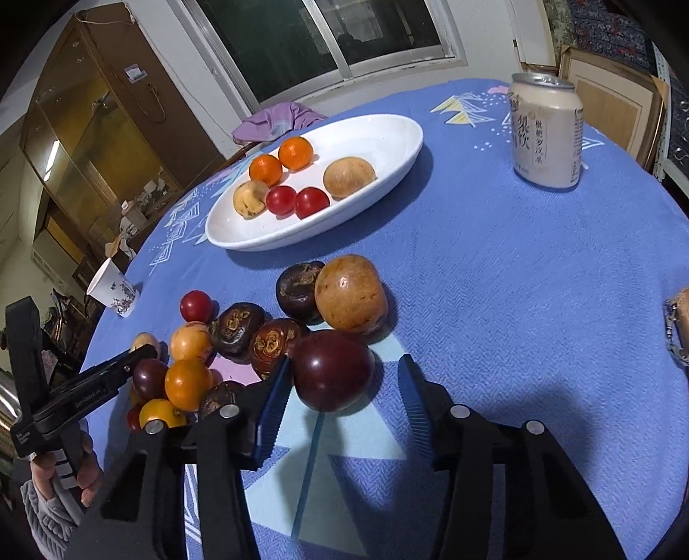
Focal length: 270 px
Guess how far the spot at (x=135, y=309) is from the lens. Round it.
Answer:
About 32 centimetres from the camera.
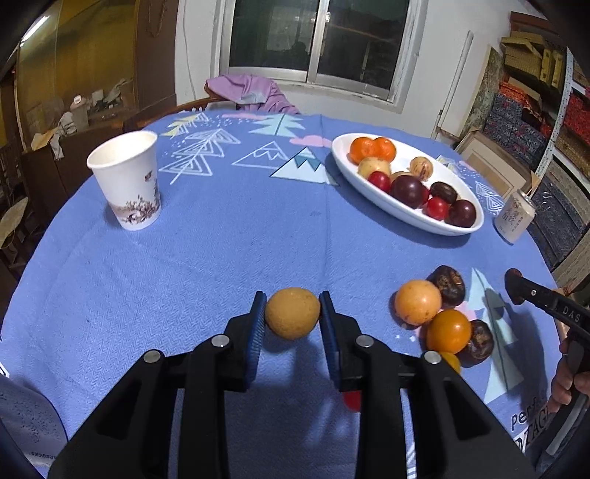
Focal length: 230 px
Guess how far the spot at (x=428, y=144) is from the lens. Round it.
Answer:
About 51 centimetres from the camera.
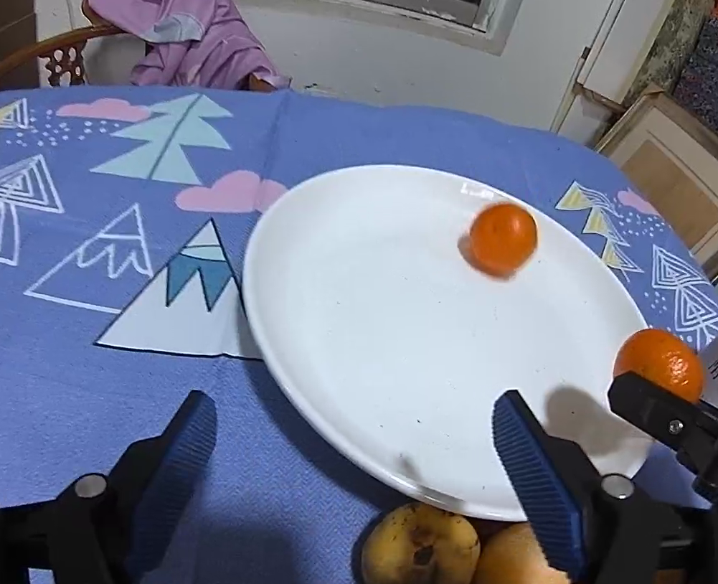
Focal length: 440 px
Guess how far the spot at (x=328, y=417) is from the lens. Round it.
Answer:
About 18 centimetres from the camera.
